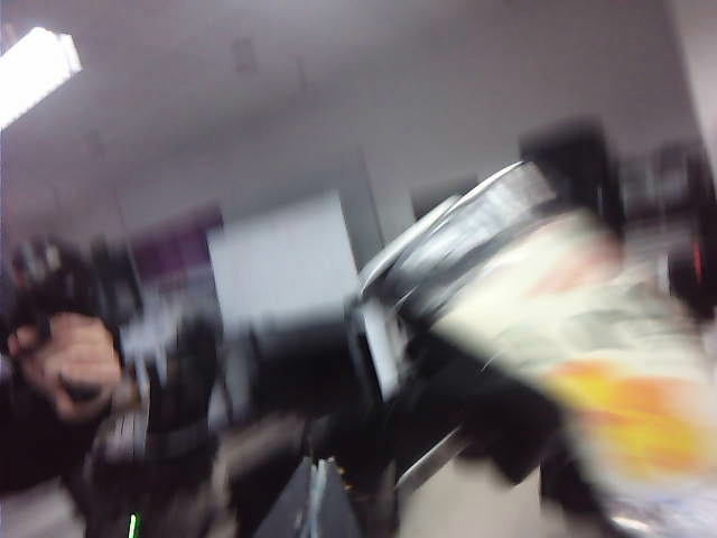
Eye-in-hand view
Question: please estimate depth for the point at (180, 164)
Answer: Close to 407cm.

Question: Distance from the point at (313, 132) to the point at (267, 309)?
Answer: Close to 136cm.

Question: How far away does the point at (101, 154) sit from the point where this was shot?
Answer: About 380cm.

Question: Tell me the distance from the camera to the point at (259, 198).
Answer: It's roughly 390cm from the lens.

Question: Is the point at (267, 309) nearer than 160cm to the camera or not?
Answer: no

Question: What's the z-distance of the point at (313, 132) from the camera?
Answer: Close to 375cm.

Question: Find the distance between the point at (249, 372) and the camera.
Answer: Maybe 355cm.

